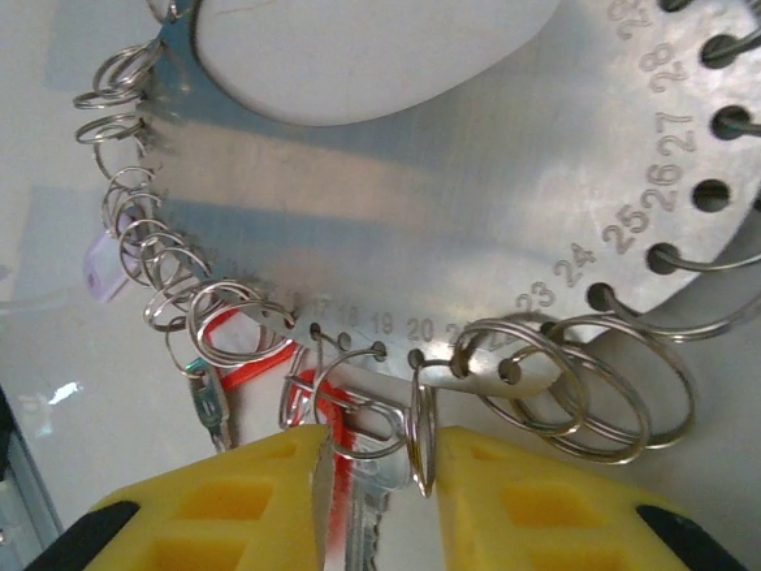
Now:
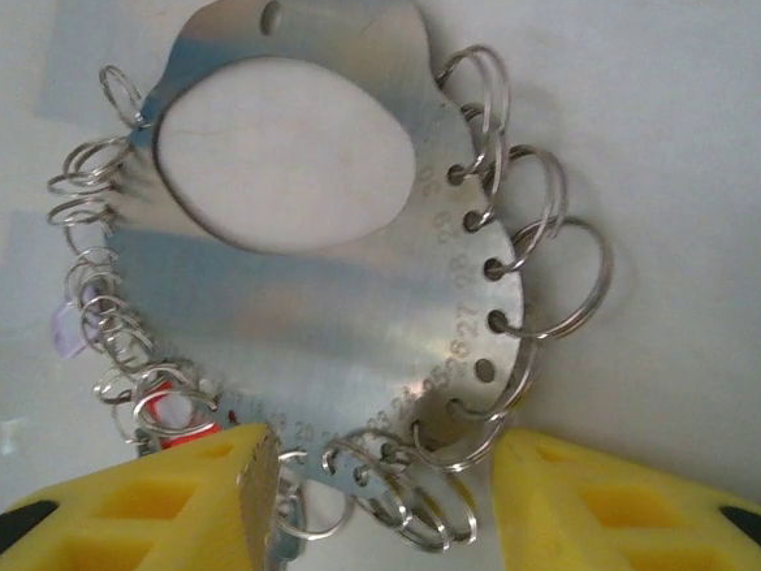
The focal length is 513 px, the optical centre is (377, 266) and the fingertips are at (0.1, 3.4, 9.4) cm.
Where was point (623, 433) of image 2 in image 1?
out of view
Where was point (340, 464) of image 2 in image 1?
[475, 362]
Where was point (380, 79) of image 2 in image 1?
out of view
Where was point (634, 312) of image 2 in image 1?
out of view
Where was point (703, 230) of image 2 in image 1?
out of view
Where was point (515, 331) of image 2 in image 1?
out of view
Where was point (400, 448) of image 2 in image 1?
[572, 323]
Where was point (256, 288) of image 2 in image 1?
[341, 168]
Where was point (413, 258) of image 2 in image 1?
[578, 70]
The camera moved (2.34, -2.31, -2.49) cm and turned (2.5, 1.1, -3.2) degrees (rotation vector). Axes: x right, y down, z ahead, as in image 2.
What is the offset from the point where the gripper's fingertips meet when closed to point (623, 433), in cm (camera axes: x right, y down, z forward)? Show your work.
Same point in image 1: out of view, so can't triangulate
Depth by eye ~ 8.3 cm
Right of the camera = (x - centre x) * depth / focal length = (623 - 377) * 8.3 / 513 = 4.0 cm
Down from the camera = (y - centre y) * depth / focal length = (433 - 266) * 8.3 / 513 = 2.7 cm
From the fingertips = (right, down, depth) - fingertips = (4.0, 2.7, 8.3) - (0.1, 3.4, 9.4) = (3.9, -0.7, -1.1) cm
Would closing now pinch that exact spot? maybe
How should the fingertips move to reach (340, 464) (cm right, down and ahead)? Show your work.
Same point in image 1: (475, 362)
Lens distortion: small
With the camera's turn undone = (475, 362) rotated by (-2.5, -1.1, 3.2) degrees = (460, 390)
Parallax in x = 460 - 340 = 120 px
Pixels from centre = 460 - 377 = 83 px
Depth = (focal length * move right - pixels from centre * move ahead) / parallax = (513 * 2.34 - 83 * (-2.49)) / 120 = (1200.42 - (-206.67)) / 120 = 1407.09 / 120 = 11.7 cm
Right of the camera = (x - centre x) * depth / focal length = (340 - 377) * 11.7 / 513 = -0.8 cm
Down from the camera = (y - centre y) * depth / focal length = (464 - 266) * 11.7 / 513 = 4.5 cm
From the fingertips = (right, down, depth) - fingertips = (-0.8, 4.5, 11.7) - (0.1, 3.4, 9.4) = (-0.9, 1.1, 2.3) cm
Would closing now pinch that exact spot? no
